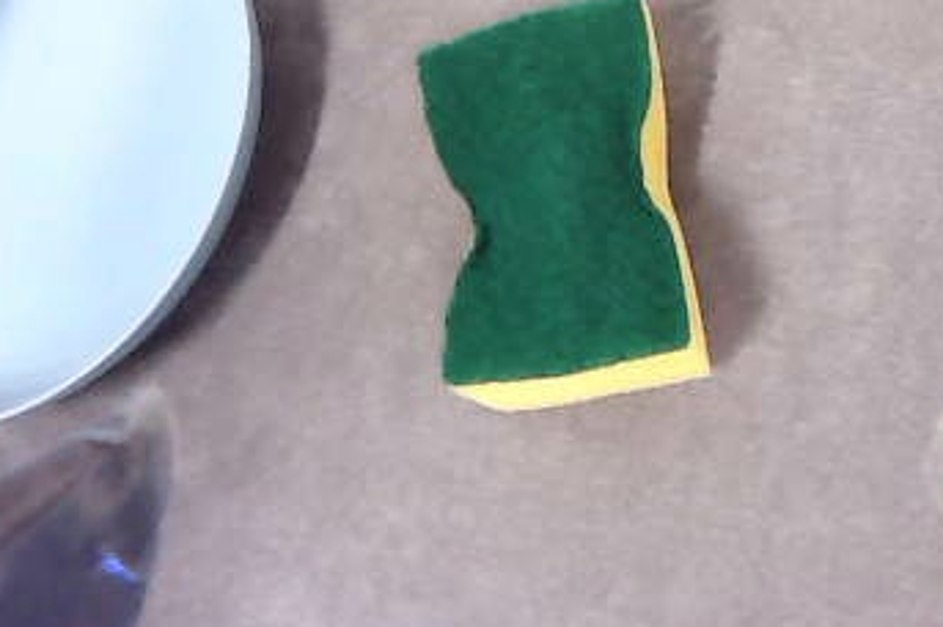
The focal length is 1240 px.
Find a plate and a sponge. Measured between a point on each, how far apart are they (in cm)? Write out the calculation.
Plate: at (20, 141), depth ≈ 43.2 cm
Sponge: at (575, 306), depth ≈ 30.5 cm
Gap across the image ≈ 19.7 cm
Depth gap = 43.2 - 30.5 = 12.7 cm
Straight-line distance = √(gap across the image² + depth gap²) = √(19.7² + 12.7²) = 23.4 cm
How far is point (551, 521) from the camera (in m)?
0.329
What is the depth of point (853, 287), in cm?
31.6
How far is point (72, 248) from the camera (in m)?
0.410
